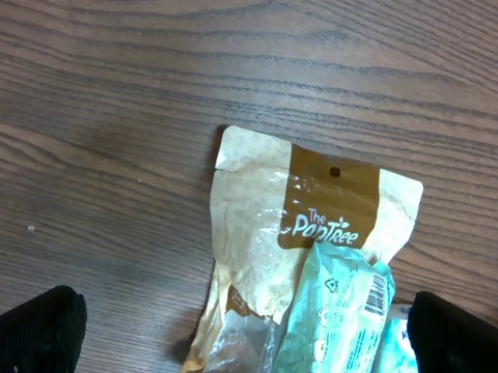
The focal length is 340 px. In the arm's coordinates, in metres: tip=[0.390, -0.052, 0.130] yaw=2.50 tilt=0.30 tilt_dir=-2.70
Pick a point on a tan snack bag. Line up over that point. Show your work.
Tan snack bag: pixel (297, 196)
Where the gripper would land: (216, 210)
Error right in the image ~ 0.048 m
Error up in the image ~ 0.008 m
Image right, in the arm's axes = (cos(yaw), sin(yaw)) = (cos(2.50), sin(2.50)) = (-0.801, 0.598)
Image up, in the arm's axes = (-sin(yaw), cos(yaw)) = (-0.598, -0.801)
Move = error right * image right + error up * image up = 0.048 * (-0.801, 0.598) + 0.008 * (-0.598, -0.801) = (-0.043, 0.022) m
New position = tip + move = (0.390, -0.052) + (-0.043, 0.022) = (0.347, -0.030) m
Distance to move = sqrt((-0.043)**2 + 0.022**2) = 0.048 m
Lined up before moving (within 0.02 m)? 0.048 >= 0.02, so no
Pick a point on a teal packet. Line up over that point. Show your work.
Teal packet: pixel (344, 293)
Where the gripper would land: (216, 210)
Error right in the image ~ 0.075 m
Error up in the image ~ -0.049 m
Image right, in the arm's axes = (cos(yaw), sin(yaw)) = (cos(2.50), sin(2.50)) = (-0.801, 0.598)
Image up, in the arm's axes = (-sin(yaw), cos(yaw)) = (-0.598, -0.801)
Move = error right * image right + error up * image up = 0.075 * (-0.801, 0.598) + (-0.049) * (-0.598, -0.801) = (-0.031, 0.084) m
New position = tip + move = (0.390, -0.052) + (-0.031, 0.084) = (0.359, 0.032) m
Distance to move = sqrt((-0.031)**2 + 0.084**2) = 0.090 m
Lined up before moving (within 0.02 m)? 0.090 >= 0.02, so no
